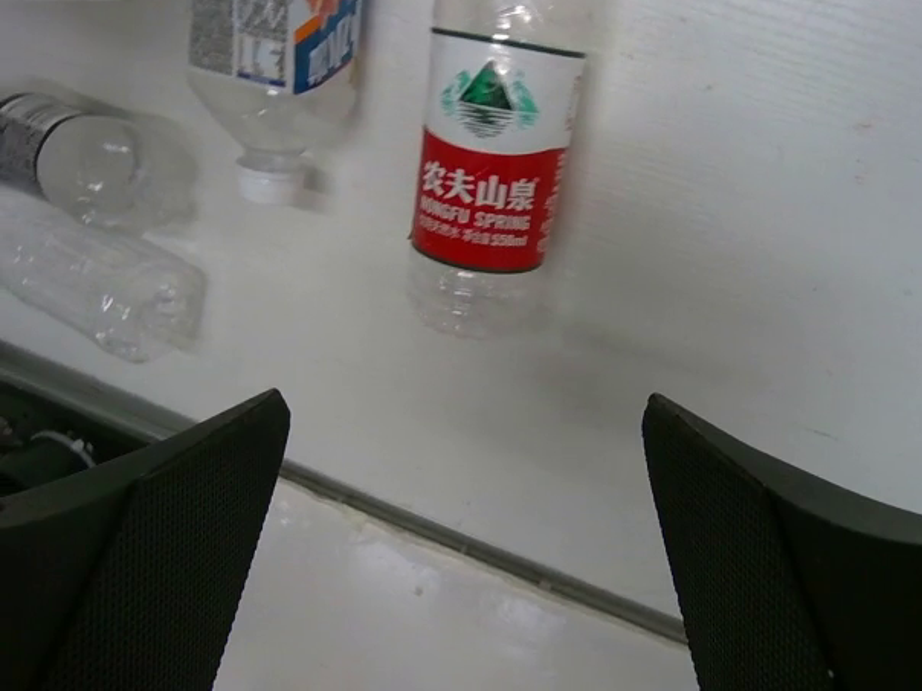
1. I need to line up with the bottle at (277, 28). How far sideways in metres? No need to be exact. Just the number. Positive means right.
-0.08
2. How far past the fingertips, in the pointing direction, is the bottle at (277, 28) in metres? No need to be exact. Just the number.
0.16
